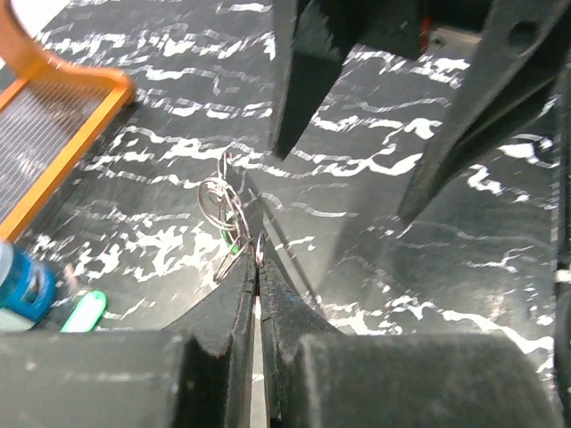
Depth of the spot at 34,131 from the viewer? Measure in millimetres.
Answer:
Approx. 426 millimetres
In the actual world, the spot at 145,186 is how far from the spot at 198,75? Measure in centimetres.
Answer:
Approx. 16.2 centimetres
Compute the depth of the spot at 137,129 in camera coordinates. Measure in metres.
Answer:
Approx. 0.408 metres
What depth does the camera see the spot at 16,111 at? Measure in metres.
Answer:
Approx. 0.448 metres
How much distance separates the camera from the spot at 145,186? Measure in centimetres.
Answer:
Approx. 35.8 centimetres
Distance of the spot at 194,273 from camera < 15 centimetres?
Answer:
Nope
